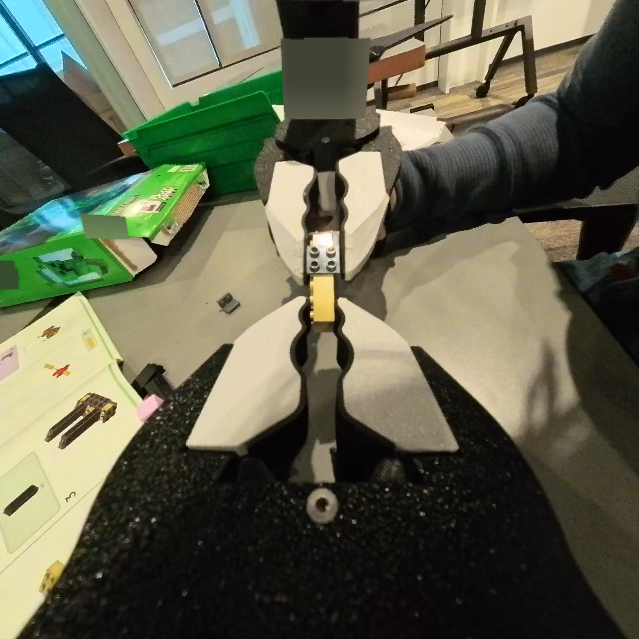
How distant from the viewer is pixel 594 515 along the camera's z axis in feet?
0.39

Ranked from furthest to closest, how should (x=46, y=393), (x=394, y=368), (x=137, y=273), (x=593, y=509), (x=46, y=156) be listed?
(x=46, y=156) > (x=137, y=273) > (x=46, y=393) > (x=593, y=509) > (x=394, y=368)

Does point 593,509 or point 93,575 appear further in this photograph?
point 593,509

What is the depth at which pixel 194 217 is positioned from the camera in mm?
475

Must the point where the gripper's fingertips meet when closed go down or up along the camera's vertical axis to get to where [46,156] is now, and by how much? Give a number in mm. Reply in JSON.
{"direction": "up", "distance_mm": 544}

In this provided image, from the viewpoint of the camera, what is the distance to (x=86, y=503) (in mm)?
176

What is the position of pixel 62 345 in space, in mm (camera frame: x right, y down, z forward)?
(-294, 29, 306)

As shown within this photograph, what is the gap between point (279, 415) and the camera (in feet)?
0.23

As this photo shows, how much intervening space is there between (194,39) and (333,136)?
4.36 metres

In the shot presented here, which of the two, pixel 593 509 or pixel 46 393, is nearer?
pixel 593 509

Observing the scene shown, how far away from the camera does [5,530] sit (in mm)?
172

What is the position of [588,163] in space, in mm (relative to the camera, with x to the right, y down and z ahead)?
(246, -142, 245)

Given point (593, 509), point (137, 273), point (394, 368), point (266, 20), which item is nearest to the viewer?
point (394, 368)

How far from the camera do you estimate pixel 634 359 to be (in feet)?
0.62

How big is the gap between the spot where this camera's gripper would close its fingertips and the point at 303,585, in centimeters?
11.4

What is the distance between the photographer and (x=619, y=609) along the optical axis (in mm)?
101

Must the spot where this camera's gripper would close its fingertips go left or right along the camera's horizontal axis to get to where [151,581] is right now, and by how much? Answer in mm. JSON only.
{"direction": "left", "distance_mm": 26}

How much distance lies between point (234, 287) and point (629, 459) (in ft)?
1.04

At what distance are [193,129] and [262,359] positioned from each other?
48.7 centimetres

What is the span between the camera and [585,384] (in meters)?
0.15

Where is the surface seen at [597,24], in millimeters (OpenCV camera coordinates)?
(2708, -2873, 2611)

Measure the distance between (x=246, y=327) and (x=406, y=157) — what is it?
0.699 feet

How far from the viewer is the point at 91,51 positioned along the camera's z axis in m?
2.77

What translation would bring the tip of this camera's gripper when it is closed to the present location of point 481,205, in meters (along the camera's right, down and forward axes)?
(0.159, -0.104, 0.121)

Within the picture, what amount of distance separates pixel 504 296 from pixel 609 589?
0.16 m

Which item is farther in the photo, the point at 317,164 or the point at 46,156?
the point at 46,156

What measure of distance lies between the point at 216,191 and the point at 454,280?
1.536ft
